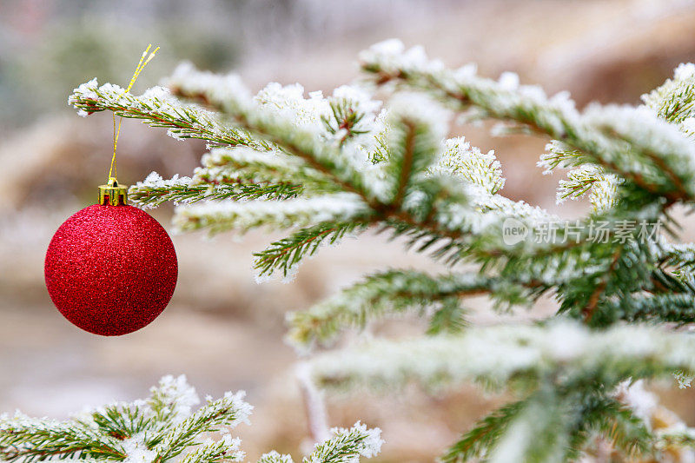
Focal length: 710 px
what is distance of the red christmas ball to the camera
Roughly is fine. From the lens, the red christmas ball is about 33 centimetres away.
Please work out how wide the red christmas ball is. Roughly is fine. Side to side, the width of the red christmas ball is about 6 centimetres.
